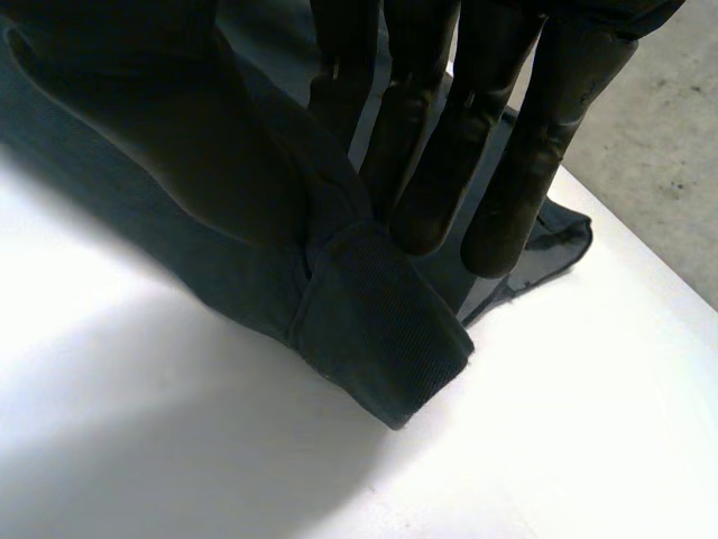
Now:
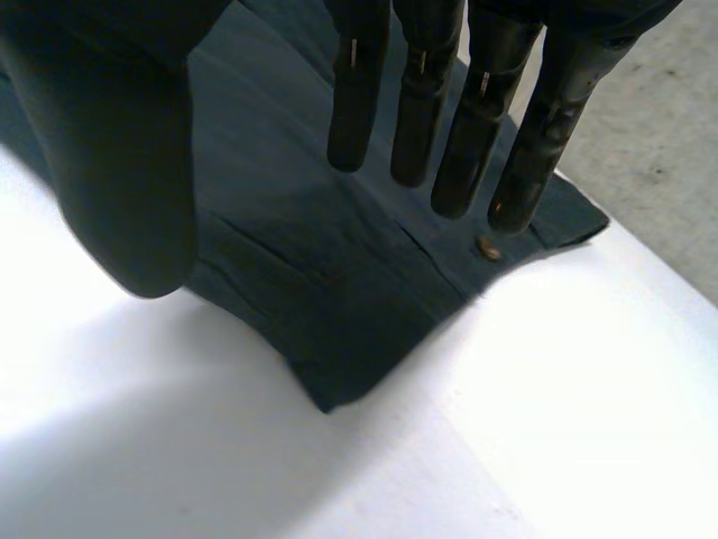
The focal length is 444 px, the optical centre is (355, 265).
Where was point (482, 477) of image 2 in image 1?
[445, 411]
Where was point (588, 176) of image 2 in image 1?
[608, 189]
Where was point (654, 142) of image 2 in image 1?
[676, 156]
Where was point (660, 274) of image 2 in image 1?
[673, 287]
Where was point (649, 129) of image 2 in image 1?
[671, 144]
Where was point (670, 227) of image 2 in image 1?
[688, 243]
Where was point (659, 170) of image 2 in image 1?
[680, 185]
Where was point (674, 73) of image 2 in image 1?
[700, 89]
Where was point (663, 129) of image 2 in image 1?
[686, 145]
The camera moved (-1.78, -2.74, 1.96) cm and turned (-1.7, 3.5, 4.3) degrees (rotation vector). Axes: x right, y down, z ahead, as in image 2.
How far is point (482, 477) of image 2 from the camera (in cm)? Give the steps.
In image 1: (445, 411)
Lens distortion: small
Corrected for the turn = (445, 411) rotated by (1.7, -3.5, -4.3) degrees = (426, 389)
Parallax in y = 389 − 477 = -88 px
Pixels from centre = 389 − 265 = 124 px
Depth = (focal length × move down − pixels from centre × move ahead) / parallax = (444 × (-2.74) − 124 × 1.96) / (-88) = (-1216.56 − 243.04) / (-88) = -1459.6 / (-88) = 16.6 cm
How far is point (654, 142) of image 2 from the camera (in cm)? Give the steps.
In image 1: (676, 156)
Lens distortion: small
Corrected for the turn = (676, 156) rotated by (1.7, -3.5, -4.3) degrees = (630, 125)
Parallax in x = 630 − 654 = -24 px
Pixels from centre = 630 − 355 = 275 px
Depth = (focal length × move right − pixels from centre × move ahead) / parallax = (444 × (-1.78) − 275 × 1.96) / (-24) = (-790.32 − 539) / (-24) = -1329.32 / (-24) = 55.4 cm
